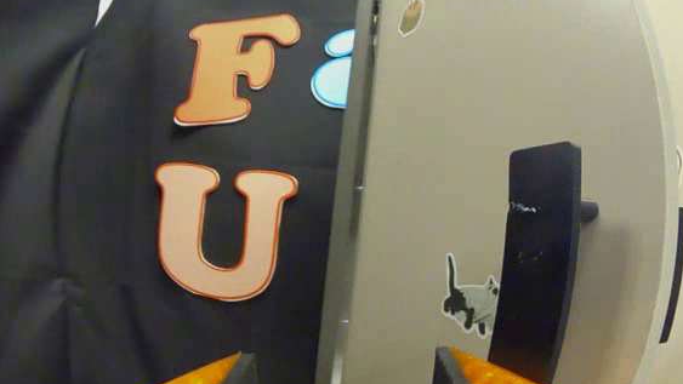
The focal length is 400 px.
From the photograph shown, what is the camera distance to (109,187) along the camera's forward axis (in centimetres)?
86.5

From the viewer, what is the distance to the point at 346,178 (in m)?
0.359

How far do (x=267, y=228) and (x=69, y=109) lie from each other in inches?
24.35

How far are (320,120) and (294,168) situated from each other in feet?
0.482

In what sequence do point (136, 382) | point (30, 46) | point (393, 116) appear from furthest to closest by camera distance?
point (136, 382) → point (30, 46) → point (393, 116)

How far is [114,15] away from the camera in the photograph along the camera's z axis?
0.904 m

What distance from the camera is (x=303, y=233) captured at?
34.09 inches

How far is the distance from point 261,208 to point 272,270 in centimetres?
16.2

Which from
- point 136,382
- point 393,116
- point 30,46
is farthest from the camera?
point 136,382

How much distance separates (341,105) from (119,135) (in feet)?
1.906

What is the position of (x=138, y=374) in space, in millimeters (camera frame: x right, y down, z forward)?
(-575, 593, 878)

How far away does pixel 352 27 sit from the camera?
3.107 ft

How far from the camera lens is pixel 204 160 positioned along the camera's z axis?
877 millimetres

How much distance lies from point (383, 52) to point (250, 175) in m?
0.572

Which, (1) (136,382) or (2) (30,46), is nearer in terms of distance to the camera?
(2) (30,46)

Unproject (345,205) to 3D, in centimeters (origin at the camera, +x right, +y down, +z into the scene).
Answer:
(0.3, 1.4, 35.7)

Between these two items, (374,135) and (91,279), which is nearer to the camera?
(374,135)

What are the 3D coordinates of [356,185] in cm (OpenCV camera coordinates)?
(1.4, -0.6, 36.2)

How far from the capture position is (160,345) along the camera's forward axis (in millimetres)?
889

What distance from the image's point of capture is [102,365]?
80.2 cm

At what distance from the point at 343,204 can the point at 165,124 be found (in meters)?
0.720

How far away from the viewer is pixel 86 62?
83.4 centimetres

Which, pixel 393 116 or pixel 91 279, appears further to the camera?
pixel 91 279
